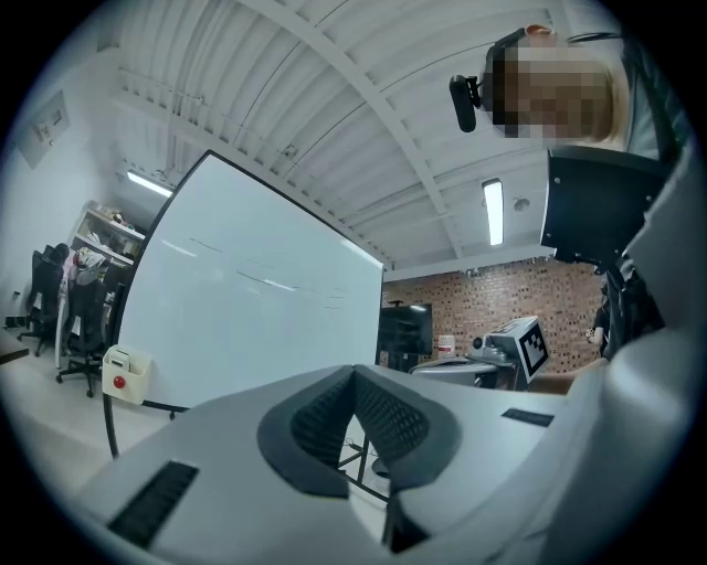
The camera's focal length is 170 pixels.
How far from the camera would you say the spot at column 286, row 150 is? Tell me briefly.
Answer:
Close to 1.84 m.
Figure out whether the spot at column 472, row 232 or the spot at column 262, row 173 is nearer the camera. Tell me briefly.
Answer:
Pretty sure it's the spot at column 262, row 173.
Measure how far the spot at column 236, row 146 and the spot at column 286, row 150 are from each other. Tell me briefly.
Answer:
About 0.82 m apart.
